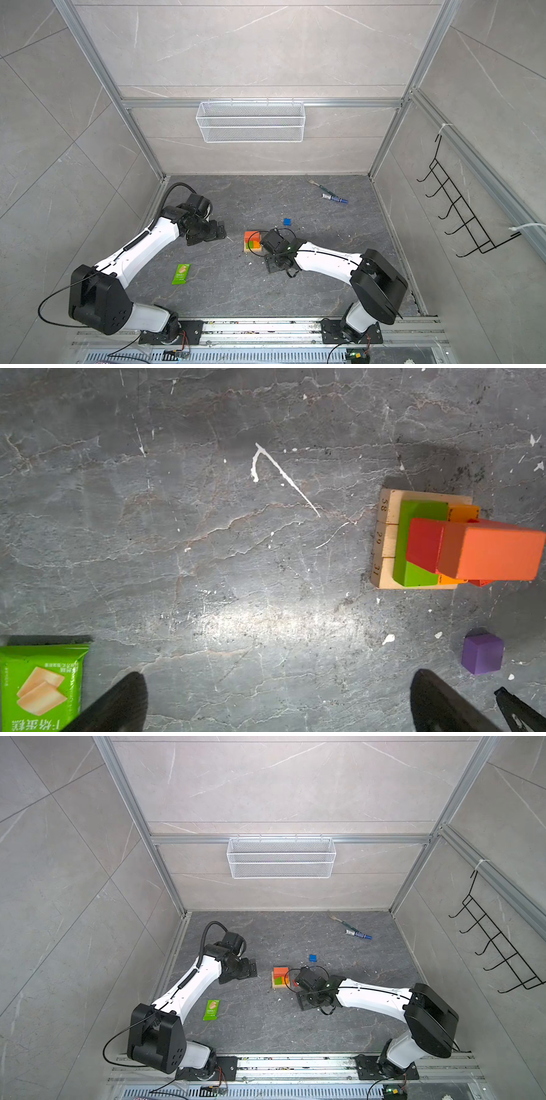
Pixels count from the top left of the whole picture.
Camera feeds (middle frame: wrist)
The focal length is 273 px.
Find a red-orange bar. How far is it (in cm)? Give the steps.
Pixel: (494, 554)
Edge pixels: (442, 546), (540, 556)
Apparent size = √((540 - 442)² + (556 - 546)²) = 99 px
Actual size ≈ 6.3 cm
Depth = focal length · actual size / apparent size = 273 · 6.3 / 99 = 17.4 cm
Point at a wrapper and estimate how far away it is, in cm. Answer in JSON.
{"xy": [40, 699], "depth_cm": 18.3}
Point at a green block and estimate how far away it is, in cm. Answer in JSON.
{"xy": [419, 509], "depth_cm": 19.4}
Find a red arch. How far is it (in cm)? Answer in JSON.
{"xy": [423, 545], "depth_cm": 18.2}
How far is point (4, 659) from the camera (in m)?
0.176
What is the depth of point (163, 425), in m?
0.180
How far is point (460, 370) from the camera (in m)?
0.213
